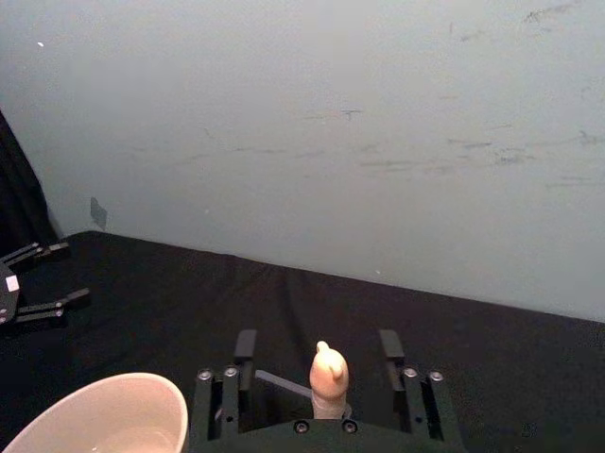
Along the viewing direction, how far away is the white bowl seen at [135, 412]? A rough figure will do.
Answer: 302 mm
